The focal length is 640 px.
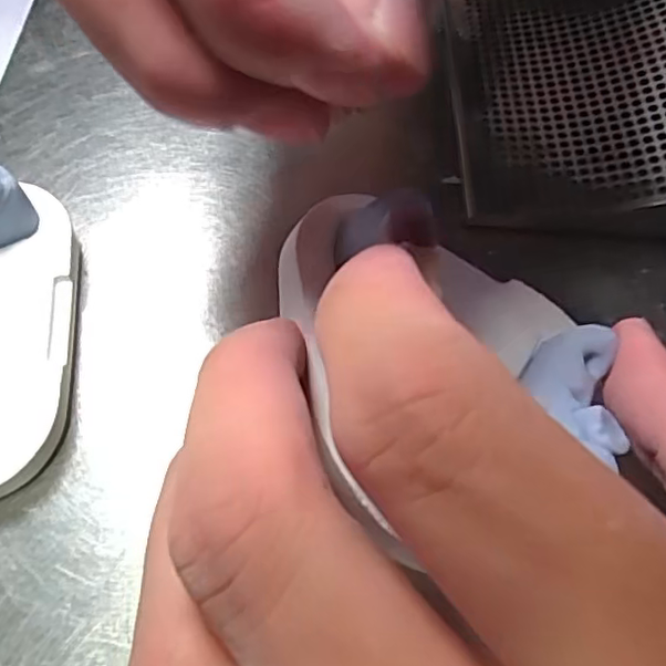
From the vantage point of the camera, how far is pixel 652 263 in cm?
18.2

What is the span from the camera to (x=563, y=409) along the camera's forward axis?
0.127 meters

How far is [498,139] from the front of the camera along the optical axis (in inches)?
7.42

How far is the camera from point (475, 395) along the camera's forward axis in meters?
0.065

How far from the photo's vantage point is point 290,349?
101mm

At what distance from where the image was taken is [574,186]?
0.179 metres

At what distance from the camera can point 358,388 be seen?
0.225 ft

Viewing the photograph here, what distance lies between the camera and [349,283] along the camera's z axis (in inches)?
3.50

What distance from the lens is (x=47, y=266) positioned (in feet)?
0.513

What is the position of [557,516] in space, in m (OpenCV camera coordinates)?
(0.019, 0.015, 0.060)
